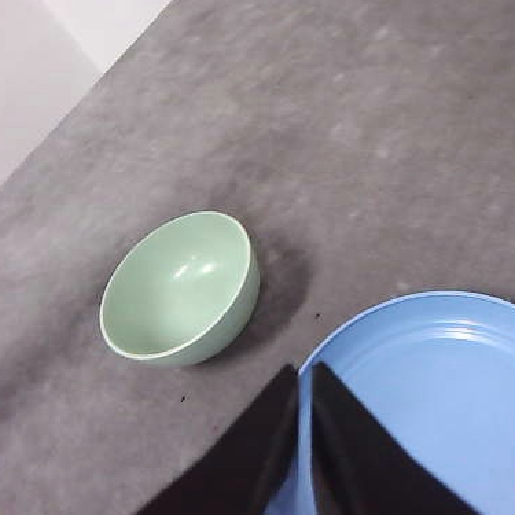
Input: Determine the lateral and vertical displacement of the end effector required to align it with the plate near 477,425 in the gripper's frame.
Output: right 10.4 cm and down 16.7 cm
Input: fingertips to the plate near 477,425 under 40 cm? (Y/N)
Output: Y
